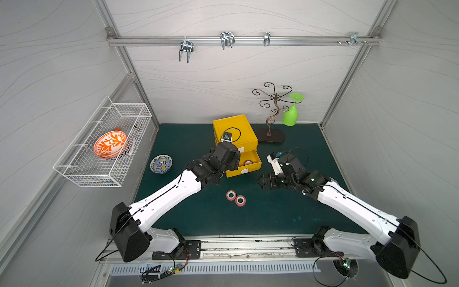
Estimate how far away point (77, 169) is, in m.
0.596
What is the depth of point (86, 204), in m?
0.667
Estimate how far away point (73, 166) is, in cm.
57.8
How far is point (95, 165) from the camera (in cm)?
66.0
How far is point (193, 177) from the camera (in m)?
0.501
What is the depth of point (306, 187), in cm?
55.0
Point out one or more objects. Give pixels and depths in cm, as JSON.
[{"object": "bronze scroll metal stand", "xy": [267, 134], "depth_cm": 115.4}, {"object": "white wire basket", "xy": [104, 151], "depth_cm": 65.8}, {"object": "orange white patterned bowl", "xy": [110, 144], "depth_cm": 68.3}, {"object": "aluminium top rail", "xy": [374, 41], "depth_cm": 80.6}, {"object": "green plastic wine glass", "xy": [289, 117], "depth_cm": 97.5}, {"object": "blue yellow patterned plate", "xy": [161, 164], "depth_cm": 101.6}]
